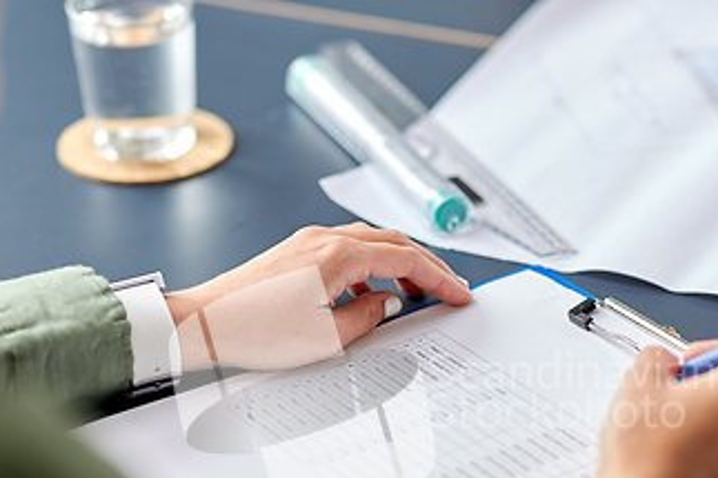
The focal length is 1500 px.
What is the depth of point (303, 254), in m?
0.774
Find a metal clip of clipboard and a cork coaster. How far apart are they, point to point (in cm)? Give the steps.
Metal clip of clipboard: pixel (627, 319), depth ≈ 76.4 cm
Cork coaster: pixel (145, 172), depth ≈ 93.7 cm
Difference across the image ≈ 29.2 cm
Depth difference = 93.7 − 76.4 = 17.3 cm
Distance = √(difference across the image² + depth difference²) = √(29.2² + 17.3²) = 33.9 cm
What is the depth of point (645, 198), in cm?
89.6
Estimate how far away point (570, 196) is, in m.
0.906
